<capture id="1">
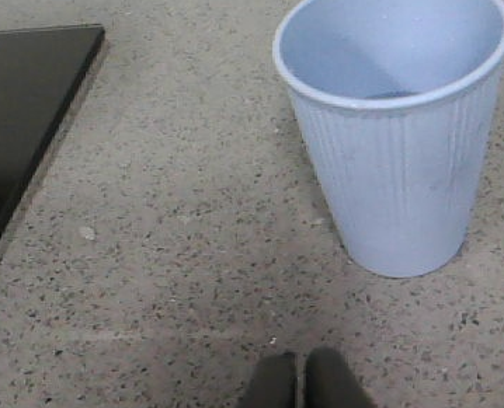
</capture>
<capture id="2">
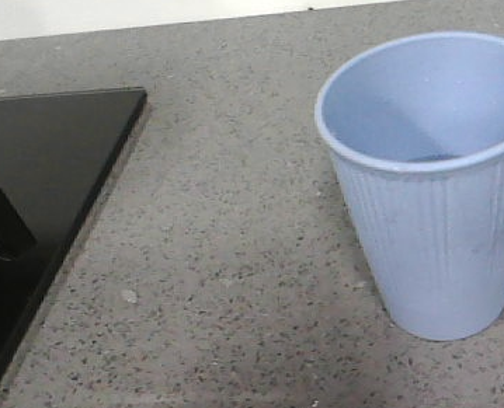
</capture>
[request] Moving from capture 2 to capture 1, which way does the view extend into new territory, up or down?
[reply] down
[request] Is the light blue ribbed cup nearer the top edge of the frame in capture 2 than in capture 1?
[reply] no
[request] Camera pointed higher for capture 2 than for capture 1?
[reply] yes
